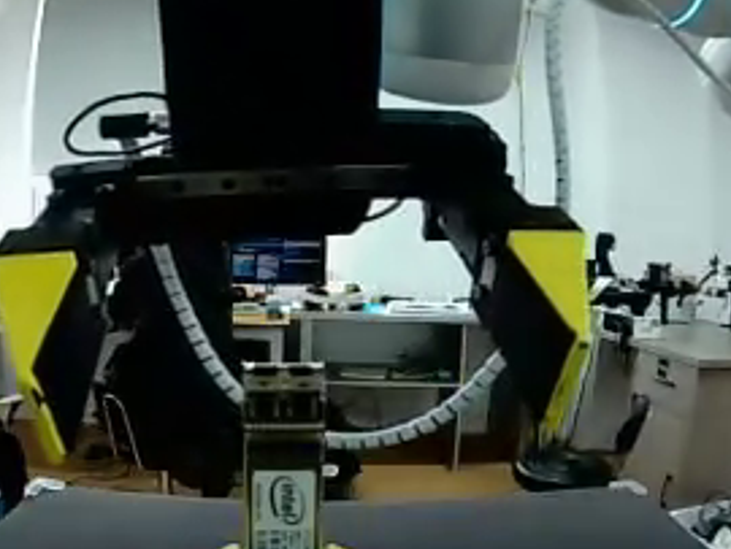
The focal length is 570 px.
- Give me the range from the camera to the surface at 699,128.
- Approximately 292.1 cm.
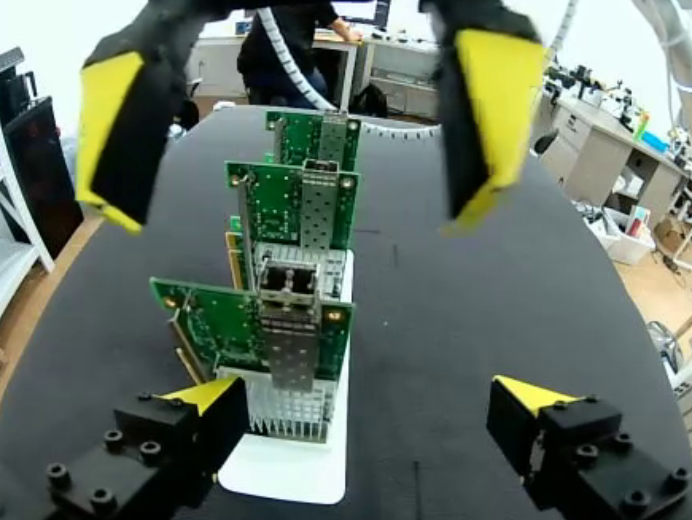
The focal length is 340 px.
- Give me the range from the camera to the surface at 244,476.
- Approximately 17.1 cm.
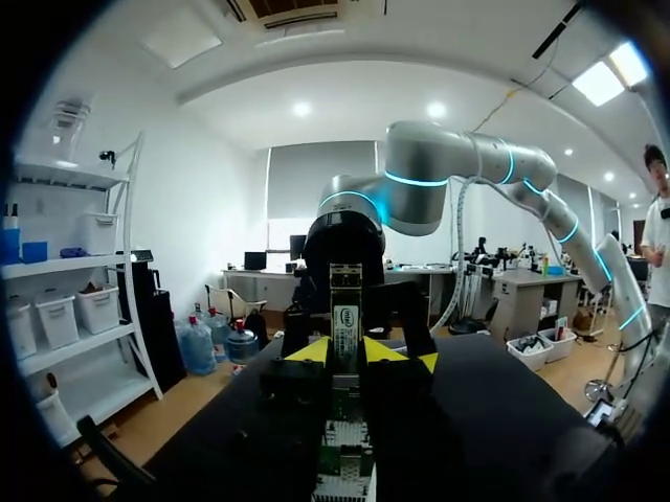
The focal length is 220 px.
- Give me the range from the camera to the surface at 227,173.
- Approximately 250.2 cm.
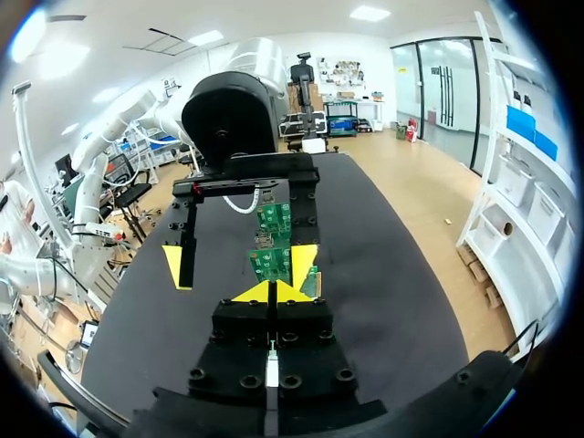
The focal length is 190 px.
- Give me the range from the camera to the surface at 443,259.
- Approximately 97.2 cm.
